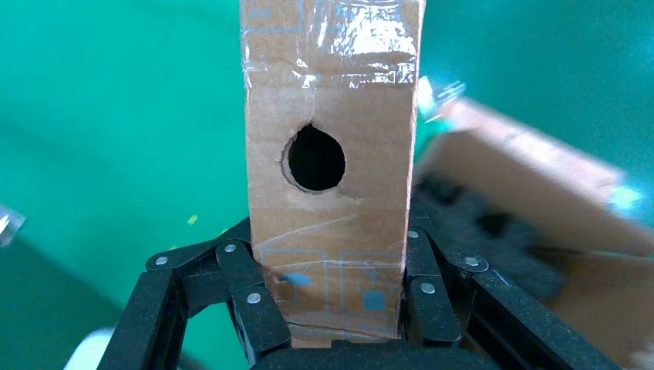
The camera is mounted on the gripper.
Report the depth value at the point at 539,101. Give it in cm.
49.4 centimetres
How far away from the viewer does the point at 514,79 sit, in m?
0.498 metres
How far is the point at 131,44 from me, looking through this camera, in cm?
51.8 centimetres
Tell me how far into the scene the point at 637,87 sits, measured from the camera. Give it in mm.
480 millimetres
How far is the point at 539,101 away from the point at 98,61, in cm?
67.7 centimetres
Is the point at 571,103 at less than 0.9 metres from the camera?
yes
